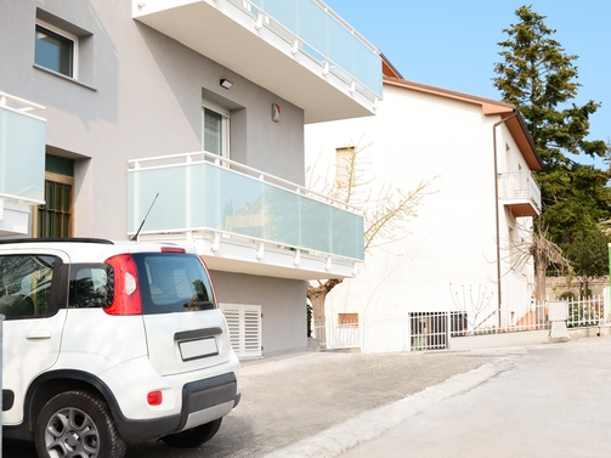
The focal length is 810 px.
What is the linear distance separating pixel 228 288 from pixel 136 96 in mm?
4278

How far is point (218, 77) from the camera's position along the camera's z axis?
16.4m

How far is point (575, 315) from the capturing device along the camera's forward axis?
78.5ft

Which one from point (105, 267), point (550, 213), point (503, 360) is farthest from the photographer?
point (550, 213)

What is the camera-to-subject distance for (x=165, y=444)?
7592mm

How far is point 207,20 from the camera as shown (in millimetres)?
14190

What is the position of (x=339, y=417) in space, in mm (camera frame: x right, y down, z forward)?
(367, 2063, 8812)

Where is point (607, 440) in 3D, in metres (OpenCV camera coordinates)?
(2.88, 2.03, 7.93)

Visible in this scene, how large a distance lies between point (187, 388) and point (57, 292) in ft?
4.23

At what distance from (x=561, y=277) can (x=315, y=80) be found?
25.5 m

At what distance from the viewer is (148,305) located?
625cm

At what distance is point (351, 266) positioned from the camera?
18.6 m

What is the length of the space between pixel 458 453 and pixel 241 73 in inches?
453

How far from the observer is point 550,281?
40.4 m

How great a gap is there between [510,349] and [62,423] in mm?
15423

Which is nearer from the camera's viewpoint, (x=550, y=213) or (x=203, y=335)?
(x=203, y=335)

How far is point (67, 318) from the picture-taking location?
616cm

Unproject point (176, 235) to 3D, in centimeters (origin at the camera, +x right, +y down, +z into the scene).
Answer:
(-208, 10, 1287)

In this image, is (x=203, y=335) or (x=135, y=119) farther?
(x=135, y=119)

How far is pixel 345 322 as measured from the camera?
91.8ft

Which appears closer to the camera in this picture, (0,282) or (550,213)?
(0,282)

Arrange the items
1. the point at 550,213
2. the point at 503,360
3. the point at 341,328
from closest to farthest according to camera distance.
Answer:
the point at 503,360 → the point at 341,328 → the point at 550,213

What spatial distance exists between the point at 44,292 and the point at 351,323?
63.8 feet
